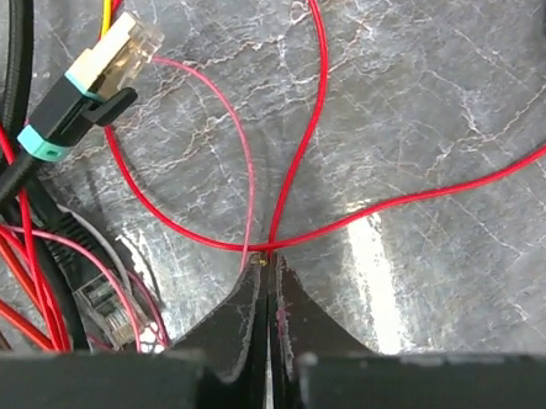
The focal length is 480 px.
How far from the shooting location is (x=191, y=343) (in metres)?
0.083

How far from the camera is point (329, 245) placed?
0.153 metres

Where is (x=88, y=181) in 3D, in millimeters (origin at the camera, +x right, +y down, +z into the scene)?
(-59, -7, 154)

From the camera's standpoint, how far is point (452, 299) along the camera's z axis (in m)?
0.152

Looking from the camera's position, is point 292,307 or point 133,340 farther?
point 133,340

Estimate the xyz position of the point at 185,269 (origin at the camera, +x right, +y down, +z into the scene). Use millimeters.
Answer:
(-28, 21, 155)

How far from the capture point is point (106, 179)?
0.505 ft

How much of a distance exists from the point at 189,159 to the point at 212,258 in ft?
0.106

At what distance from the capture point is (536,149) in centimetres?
14.8

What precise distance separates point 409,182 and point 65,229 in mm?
106

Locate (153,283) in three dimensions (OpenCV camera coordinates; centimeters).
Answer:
(-3.8, 2.6, 15.5)

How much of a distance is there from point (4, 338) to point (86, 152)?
0.217 ft

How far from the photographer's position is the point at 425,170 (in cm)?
15.0

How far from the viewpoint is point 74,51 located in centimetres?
15.1

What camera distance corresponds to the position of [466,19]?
0.147 meters

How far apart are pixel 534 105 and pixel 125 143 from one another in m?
0.129

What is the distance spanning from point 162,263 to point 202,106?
5.1 centimetres

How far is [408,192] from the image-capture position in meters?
0.151

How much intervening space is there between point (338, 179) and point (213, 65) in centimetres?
5.3

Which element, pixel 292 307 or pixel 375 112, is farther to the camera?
pixel 375 112

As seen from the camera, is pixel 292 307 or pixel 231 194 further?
pixel 231 194
